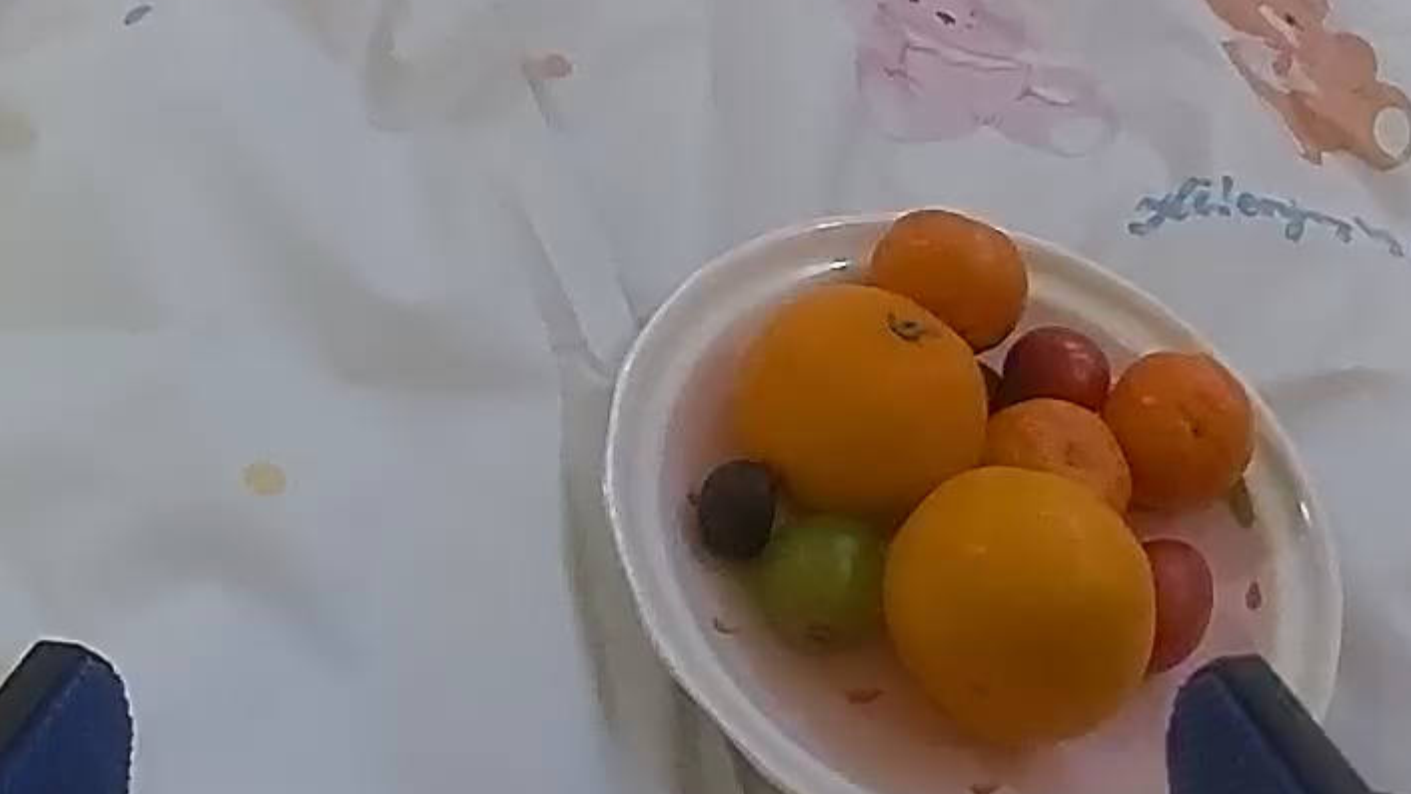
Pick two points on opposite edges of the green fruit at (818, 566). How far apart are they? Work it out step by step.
True size ≈ 3.1 cm
Opposite edges: (818, 517), (818, 651)
Apparent size = 651 − 517 = 134 px
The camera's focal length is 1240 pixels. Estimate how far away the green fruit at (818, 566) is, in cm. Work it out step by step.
Depth = focal length × true size / apparent size = 1240 × 3.1 / 134 = 28.7 cm
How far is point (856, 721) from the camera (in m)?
0.268
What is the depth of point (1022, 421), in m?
0.302
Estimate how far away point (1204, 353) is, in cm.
31.7
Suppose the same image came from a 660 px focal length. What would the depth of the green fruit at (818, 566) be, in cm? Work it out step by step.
Depth = focal length × true size / apparent size = 660 × 3.1 / 134 = 15.3 cm
